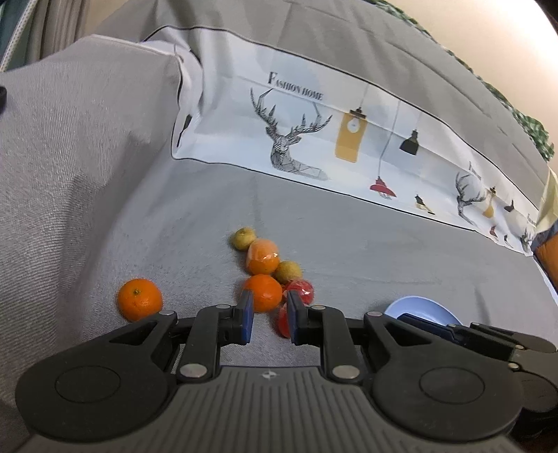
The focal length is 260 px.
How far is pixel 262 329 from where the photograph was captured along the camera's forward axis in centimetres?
23.0

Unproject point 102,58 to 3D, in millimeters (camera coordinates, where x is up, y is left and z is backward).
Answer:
(171, 167, -170)

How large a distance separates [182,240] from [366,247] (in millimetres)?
271

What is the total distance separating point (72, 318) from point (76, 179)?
0.348ft

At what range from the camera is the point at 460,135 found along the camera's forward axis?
56.0 cm

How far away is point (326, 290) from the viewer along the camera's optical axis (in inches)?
11.69

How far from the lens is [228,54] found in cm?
41.3

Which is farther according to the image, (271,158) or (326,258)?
(271,158)

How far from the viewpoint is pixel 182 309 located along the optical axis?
218mm

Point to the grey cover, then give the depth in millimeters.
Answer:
(366, 251), 382 millimeters

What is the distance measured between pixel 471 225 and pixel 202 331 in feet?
2.911

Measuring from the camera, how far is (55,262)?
10.0 cm

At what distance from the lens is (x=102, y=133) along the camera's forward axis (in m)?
0.143

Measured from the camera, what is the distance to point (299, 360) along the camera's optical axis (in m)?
0.217

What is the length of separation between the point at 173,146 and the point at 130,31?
1.134 feet

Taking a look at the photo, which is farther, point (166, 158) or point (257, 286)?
point (166, 158)

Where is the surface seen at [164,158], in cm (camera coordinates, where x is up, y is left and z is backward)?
(11.4, 16.6, -36.3)

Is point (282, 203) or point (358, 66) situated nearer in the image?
point (282, 203)
